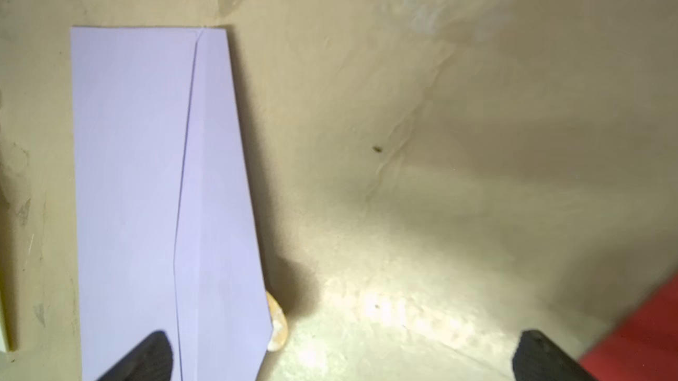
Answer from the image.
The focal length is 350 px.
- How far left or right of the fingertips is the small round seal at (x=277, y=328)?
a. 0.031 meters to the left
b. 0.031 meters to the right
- a
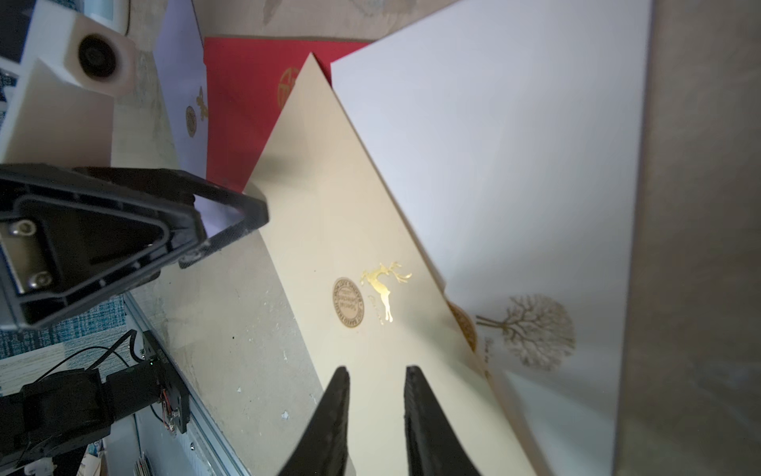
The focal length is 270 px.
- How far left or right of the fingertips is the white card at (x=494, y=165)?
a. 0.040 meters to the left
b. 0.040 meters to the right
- b
